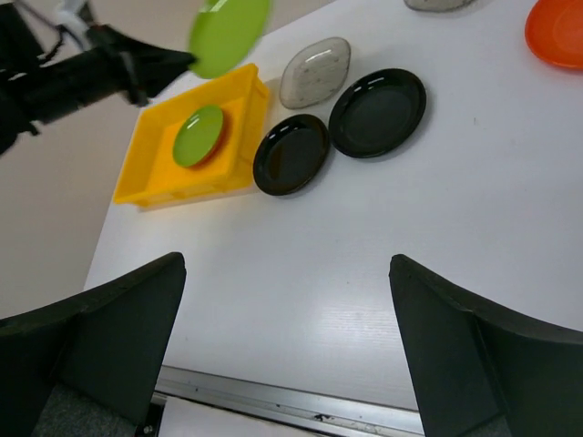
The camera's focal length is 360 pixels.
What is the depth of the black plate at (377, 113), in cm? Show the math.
True size ≈ 14.8 cm
Opposite edges: (340, 150), (415, 76)
Size in the image = √((415 - 340)² + (150 - 76)²) = 105 px
Distance = focal length × true size / size in the image = 360 × 14.8 / 105 = 50.7 cm
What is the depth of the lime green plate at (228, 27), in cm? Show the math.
True size ≈ 8.7 cm
Opposite edges: (190, 39), (258, 39)
Size in the image = 258 - 190 = 68 px
Distance = focal length × true size / size in the image = 360 × 8.7 / 68 = 46.1 cm
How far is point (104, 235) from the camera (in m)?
0.873
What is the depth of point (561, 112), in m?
0.392
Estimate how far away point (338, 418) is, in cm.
41.2
